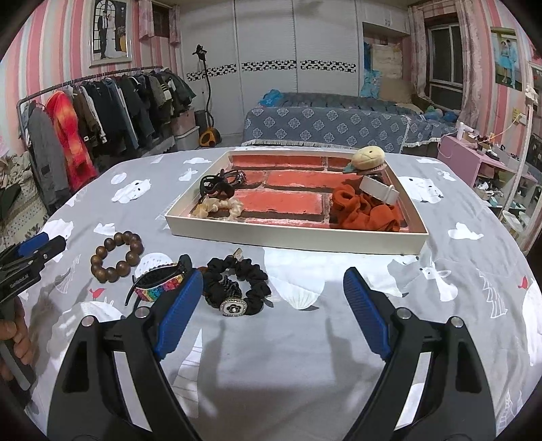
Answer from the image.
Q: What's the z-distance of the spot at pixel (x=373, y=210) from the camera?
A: 9.0 inches.
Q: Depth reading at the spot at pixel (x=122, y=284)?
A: 7.9 inches.
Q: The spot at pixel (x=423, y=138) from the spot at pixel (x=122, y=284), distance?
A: 76.5 inches.
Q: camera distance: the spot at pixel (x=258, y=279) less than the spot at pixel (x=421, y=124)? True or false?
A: True.
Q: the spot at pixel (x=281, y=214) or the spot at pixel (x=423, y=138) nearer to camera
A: The spot at pixel (x=281, y=214).
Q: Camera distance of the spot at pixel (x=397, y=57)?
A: 89.4 inches.
